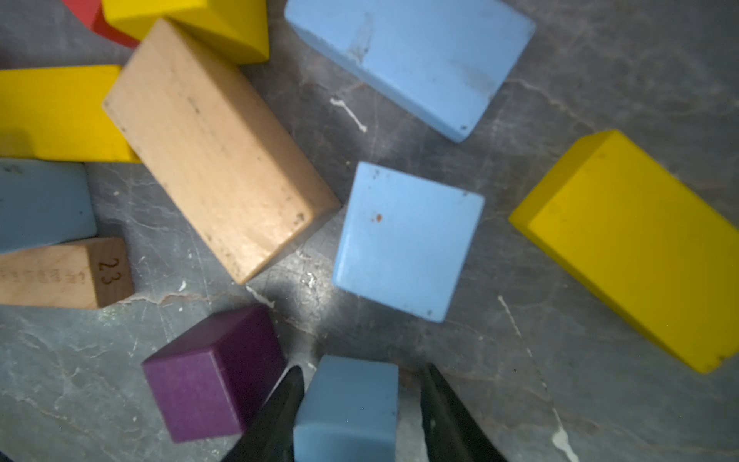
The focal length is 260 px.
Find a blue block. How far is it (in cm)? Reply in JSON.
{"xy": [347, 412], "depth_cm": 7.6}
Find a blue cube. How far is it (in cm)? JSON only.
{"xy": [412, 220], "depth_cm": 6.0}
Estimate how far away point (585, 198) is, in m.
0.067
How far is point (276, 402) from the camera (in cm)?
7.4
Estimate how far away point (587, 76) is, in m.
0.074
